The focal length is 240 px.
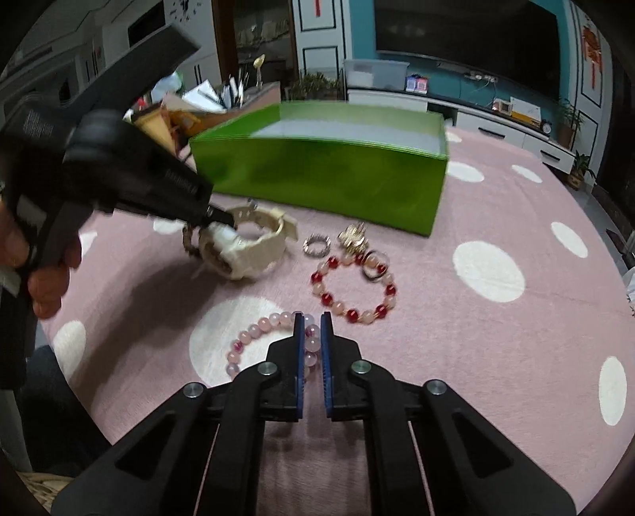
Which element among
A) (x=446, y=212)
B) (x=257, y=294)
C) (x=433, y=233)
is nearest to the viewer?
(x=257, y=294)

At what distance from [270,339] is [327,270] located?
6.5 cm

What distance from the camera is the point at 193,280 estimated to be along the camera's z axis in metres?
0.182

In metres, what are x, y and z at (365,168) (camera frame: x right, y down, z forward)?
(0.040, -0.070, 0.181)

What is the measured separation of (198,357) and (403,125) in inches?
14.73

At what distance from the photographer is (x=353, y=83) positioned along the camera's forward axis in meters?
1.485

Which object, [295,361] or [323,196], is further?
[323,196]

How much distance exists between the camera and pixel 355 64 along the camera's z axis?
53.89 inches

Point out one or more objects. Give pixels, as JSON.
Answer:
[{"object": "pink bead bracelet", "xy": [254, 337]}, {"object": "small ring", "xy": [316, 245]}]

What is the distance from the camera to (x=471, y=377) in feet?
0.358

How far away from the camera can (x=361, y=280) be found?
0.171 meters

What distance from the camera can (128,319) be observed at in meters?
0.154

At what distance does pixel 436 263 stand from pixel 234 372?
0.163 metres

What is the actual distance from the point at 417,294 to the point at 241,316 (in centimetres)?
12.1

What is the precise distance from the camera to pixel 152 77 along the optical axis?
0.240 ft

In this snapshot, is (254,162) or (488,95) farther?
(488,95)

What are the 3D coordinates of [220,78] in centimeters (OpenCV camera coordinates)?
(-102.2, -195.0, 199.2)

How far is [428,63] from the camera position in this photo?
53.09 inches
